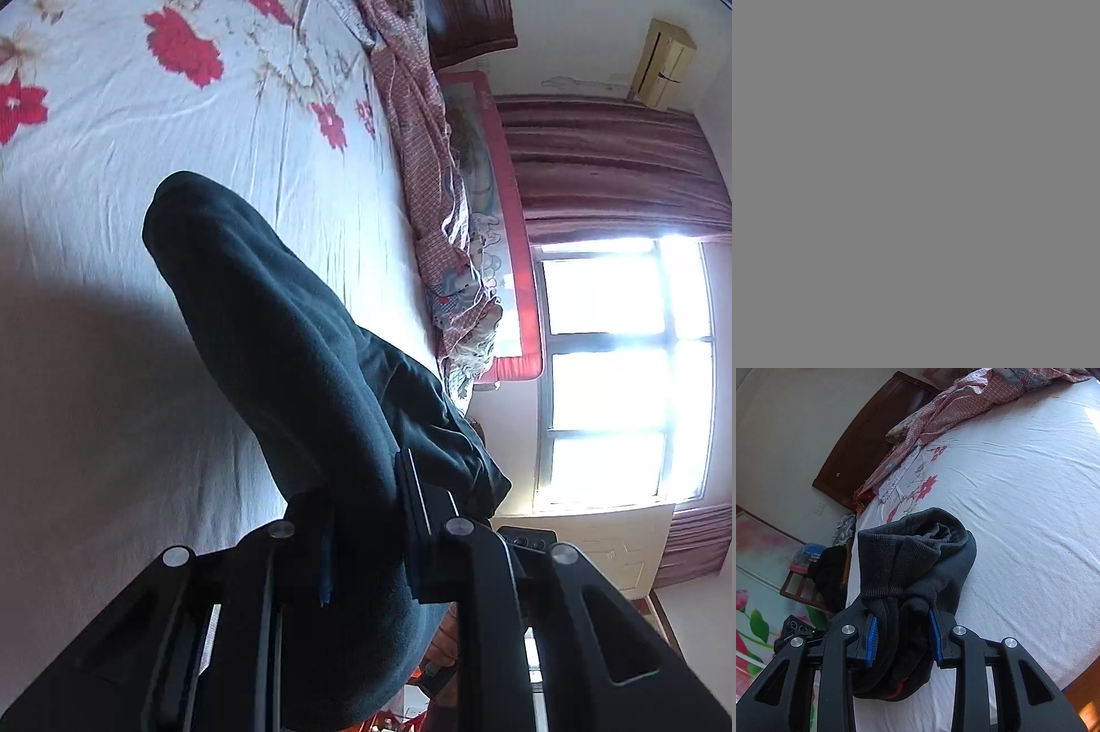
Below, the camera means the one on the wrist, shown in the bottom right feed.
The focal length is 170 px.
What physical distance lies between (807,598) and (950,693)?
1367mm

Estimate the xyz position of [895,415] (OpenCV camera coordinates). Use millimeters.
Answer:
(-204, -1447, 1431)

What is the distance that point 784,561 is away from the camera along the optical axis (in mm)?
1094

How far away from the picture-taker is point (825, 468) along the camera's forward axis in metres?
1.57

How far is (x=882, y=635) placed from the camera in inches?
3.52

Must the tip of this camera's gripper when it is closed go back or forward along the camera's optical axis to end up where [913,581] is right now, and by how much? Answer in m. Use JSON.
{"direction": "back", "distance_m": 0.025}

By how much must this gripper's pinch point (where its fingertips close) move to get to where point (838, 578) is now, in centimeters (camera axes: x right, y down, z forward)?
(-54.6, 16.0, 98.8)

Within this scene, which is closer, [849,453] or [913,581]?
[913,581]

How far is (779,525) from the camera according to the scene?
1696mm

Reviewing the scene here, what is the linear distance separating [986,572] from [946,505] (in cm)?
22.8

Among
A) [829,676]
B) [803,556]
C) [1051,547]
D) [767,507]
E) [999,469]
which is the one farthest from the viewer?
[767,507]

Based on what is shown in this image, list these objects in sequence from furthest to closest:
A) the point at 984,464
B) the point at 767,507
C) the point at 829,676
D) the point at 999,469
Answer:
the point at 767,507 → the point at 984,464 → the point at 999,469 → the point at 829,676

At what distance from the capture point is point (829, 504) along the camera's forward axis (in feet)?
5.89

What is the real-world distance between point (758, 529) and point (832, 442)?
4.576ft

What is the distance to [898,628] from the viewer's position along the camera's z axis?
3.61 inches

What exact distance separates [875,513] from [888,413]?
1297 millimetres

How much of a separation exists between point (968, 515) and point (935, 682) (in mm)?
306

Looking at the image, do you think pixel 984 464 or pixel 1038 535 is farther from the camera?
pixel 984 464

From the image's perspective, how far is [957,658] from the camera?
62 mm

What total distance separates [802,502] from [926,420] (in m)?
1.70

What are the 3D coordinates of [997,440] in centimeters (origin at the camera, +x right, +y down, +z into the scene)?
(21.4, -28.7, 35.1)

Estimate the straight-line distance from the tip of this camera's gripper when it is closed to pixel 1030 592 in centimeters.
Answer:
15.4

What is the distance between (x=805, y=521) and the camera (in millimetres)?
1807

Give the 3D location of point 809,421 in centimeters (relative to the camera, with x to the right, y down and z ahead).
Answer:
(-116.7, -147.0, 124.0)

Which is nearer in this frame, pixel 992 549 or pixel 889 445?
pixel 992 549

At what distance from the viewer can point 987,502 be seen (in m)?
0.31

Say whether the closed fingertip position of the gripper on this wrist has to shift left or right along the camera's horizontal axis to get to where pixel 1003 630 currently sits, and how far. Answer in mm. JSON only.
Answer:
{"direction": "right", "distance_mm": 117}
